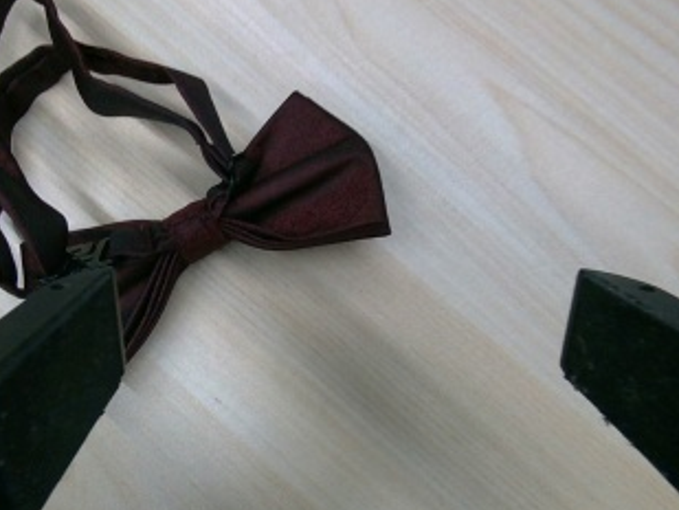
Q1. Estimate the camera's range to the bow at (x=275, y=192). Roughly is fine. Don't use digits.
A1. fifteen centimetres

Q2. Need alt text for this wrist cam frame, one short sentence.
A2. A dark red bow tie lies on a pale wood-grain surface near two dark gripper fingers.

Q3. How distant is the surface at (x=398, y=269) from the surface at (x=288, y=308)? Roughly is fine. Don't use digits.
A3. four centimetres

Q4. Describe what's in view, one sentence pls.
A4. A dark maroon bow tie with its neck strap looped at the upper left rests on a light wood-grain surface, with dark gripper jaws at the left and right edges.

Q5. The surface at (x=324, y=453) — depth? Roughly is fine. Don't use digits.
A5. sixteen centimetres

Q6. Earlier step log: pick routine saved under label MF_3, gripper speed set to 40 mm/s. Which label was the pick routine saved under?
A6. MF_3

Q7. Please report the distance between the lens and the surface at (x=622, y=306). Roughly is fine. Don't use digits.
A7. eight centimetres

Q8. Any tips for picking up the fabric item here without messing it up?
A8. Grip gently at the center knot.

